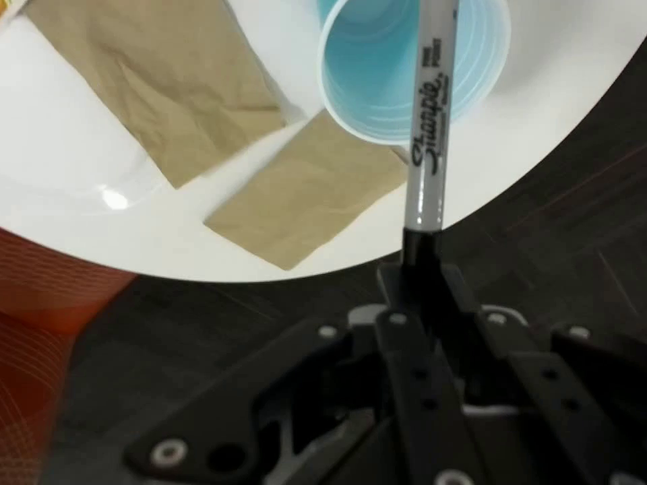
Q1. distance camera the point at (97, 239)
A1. 0.433 m.

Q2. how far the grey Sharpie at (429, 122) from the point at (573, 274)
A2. 2.062 m.

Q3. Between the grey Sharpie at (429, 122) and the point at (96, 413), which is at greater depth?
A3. The point at (96, 413).

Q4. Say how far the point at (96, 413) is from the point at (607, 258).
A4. 2.152 m.

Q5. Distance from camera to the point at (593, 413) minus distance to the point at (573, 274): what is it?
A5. -1.877 m.

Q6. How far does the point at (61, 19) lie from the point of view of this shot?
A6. 0.299 m.

